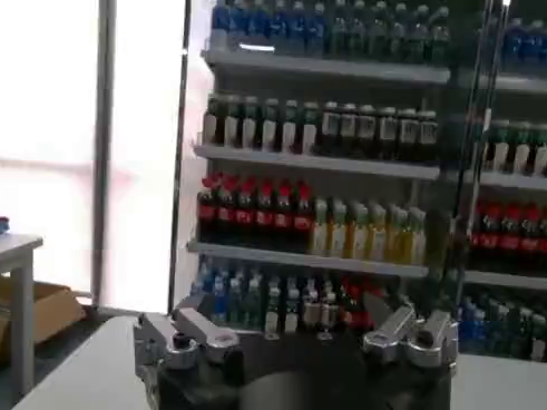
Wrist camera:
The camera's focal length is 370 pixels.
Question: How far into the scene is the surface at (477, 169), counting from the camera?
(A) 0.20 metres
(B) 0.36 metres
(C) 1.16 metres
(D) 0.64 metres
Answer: C

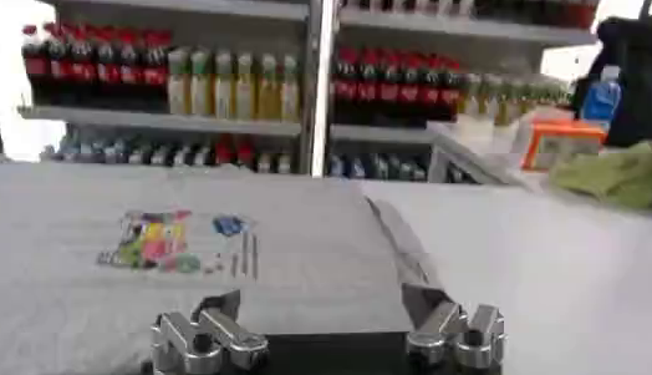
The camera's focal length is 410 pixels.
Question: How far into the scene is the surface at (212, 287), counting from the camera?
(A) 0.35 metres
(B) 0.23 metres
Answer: A

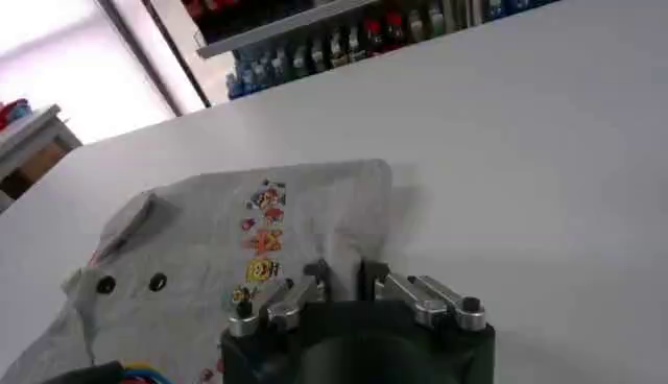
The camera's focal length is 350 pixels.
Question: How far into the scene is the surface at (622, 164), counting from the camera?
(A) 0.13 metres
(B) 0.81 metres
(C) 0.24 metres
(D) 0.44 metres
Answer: C

